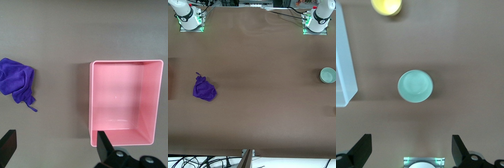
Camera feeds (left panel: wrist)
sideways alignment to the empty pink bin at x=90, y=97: 10.4cm to the right
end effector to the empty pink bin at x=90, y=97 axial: 35.9cm
